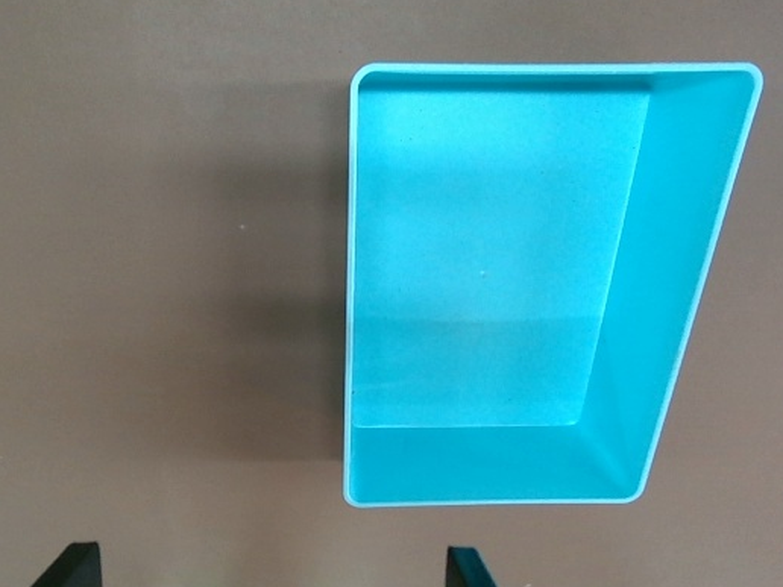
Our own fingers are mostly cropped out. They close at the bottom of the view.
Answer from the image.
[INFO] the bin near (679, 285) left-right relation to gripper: right
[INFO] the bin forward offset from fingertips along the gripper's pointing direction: 25.3 cm
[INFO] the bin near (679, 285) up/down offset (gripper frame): up by 7.5 cm
